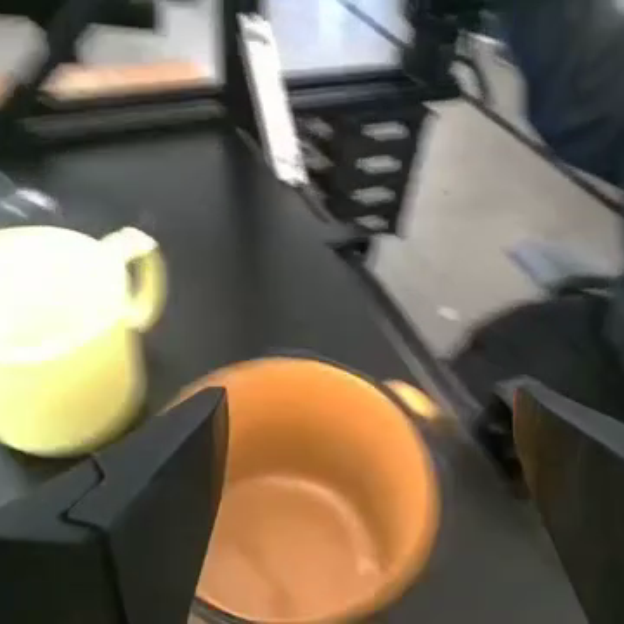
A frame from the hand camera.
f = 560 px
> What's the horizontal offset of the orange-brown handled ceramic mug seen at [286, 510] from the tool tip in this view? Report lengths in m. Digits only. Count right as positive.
-0.027
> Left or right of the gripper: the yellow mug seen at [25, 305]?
left
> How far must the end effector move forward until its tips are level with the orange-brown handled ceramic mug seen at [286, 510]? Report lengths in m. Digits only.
0.114
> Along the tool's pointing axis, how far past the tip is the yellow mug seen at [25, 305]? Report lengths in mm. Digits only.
144
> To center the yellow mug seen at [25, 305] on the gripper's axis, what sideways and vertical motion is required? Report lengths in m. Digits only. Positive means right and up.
-0.147, -0.026
